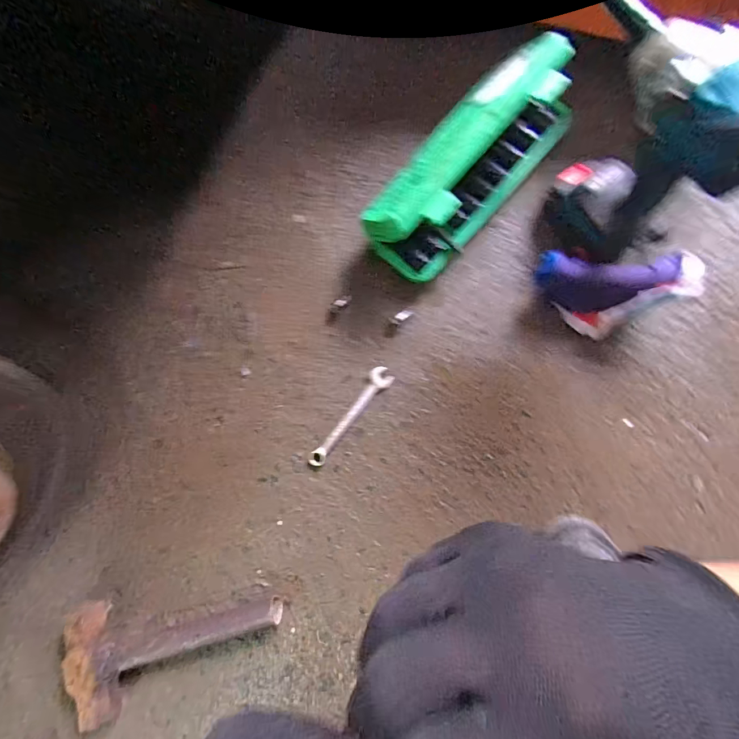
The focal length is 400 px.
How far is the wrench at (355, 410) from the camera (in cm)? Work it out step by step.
Edges: (387, 369), (307, 464)
Physical span across the line of sight ~ 15.7 cm
Apparent span = sqrt((387 - 307)**2 + (464 - 369)**2) = 124 px
Depth = focal length * physical span / apparent span = 400 * 15.7 / 124 = 50.6 cm
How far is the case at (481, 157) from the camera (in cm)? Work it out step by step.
Edges: (573, 46), (385, 262)
Physical span across the line of sight ~ 34.0 cm
Apparent span = sqrt((573 - 385)**2 + (262 - 46)**2) = 286 px
Depth = focal length * physical span / apparent span = 400 * 34.0 / 286 = 47.6 cm
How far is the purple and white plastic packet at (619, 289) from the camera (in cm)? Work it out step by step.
Edges: (534, 281), (705, 282)
Physical span across the line of sight ~ 19.6 cm
Apparent span = sqrt((705 - 534)**2 + (282 - 281)**2) = 171 px
Depth = focal length * physical span / apparent span = 400 * 19.6 / 171 = 45.8 cm
